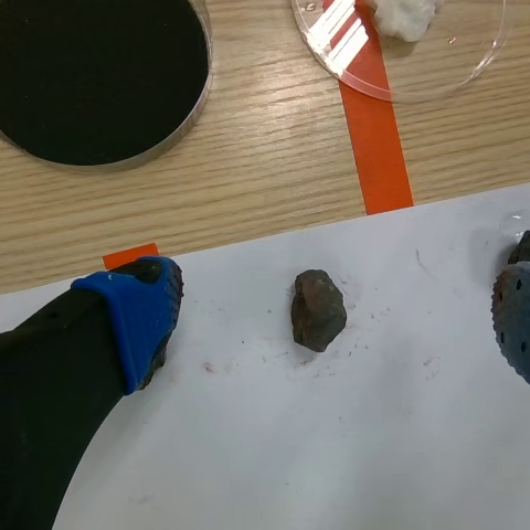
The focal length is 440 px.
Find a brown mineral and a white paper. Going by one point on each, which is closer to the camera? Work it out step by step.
Brown mineral: at (319, 310), depth ≈ 14.6 cm
White paper: at (373, 441), depth ≈ 17.3 cm
Compare the depths: 14.6 < 17.3
Closer to the camera: brown mineral
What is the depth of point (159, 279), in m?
0.108
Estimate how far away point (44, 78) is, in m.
0.152
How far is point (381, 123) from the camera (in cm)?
17.3
